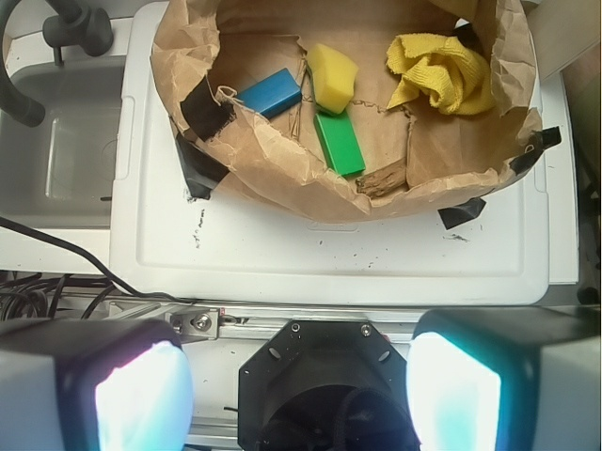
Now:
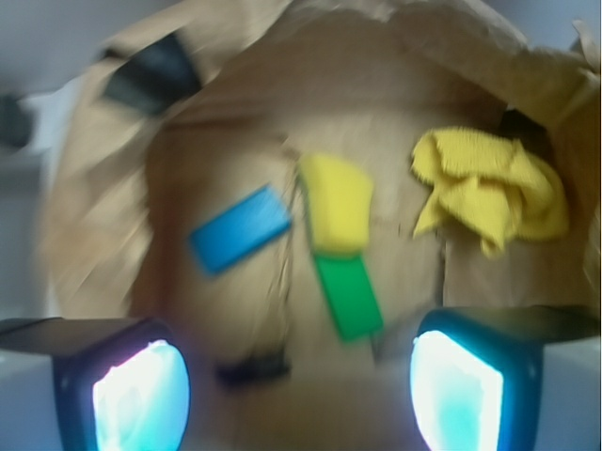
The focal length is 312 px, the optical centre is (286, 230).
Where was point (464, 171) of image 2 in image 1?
[418, 54]
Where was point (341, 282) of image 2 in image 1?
[335, 134]
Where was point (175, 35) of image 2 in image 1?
out of view
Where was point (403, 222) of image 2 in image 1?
[381, 104]
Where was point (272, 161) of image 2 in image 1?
[289, 57]
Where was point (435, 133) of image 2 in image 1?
[401, 37]
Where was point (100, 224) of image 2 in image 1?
[196, 30]
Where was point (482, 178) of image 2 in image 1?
[430, 57]
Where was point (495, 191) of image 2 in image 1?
[439, 66]
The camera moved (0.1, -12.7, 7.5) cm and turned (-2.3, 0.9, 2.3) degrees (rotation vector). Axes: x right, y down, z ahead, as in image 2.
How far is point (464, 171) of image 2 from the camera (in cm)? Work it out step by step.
In image 1: (418, 54)
Lens distortion: too large to triangulate
Estimated depth ~ 16.9 cm
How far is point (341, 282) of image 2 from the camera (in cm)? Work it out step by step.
In image 1: (335, 134)
Lens distortion: small
With the camera's turn undone = (335, 134) rotated by (2.3, -0.9, -2.3) degrees = (326, 119)
Parallax in y = 119 - 282 = -163 px
Pixels from centre = 119 - 230 = -111 px
Depth = (focal length * move down - pixels from centre * move ahead) / parallax = (312 * (-12.7) - (-111) * 7.5) / (-163) = (-3962.4 - (-832.5)) / (-163) = -3129.9 / (-163) = 19.2 cm
